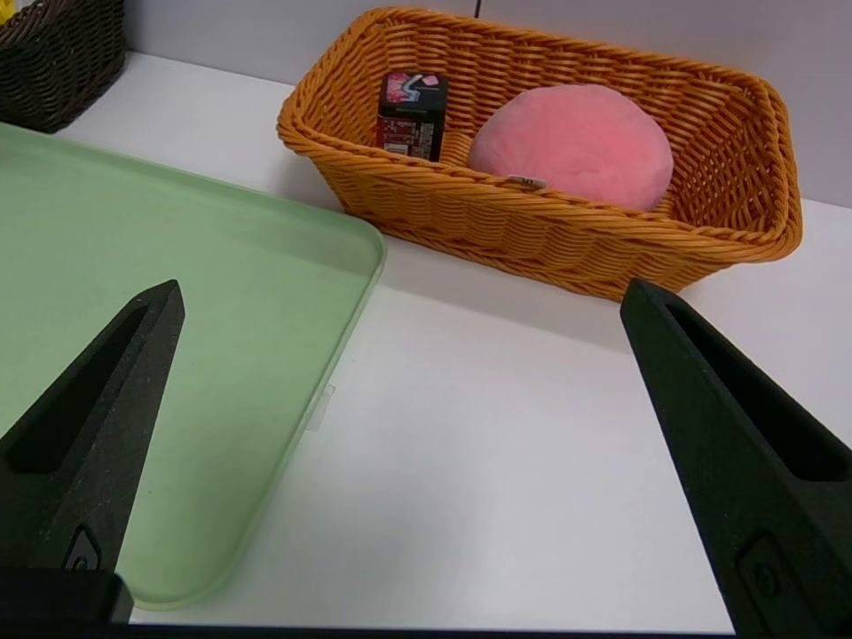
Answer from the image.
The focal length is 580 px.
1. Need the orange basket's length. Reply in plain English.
It comes to about 0.289 m.
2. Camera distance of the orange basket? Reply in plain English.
Depth: 0.329 m.
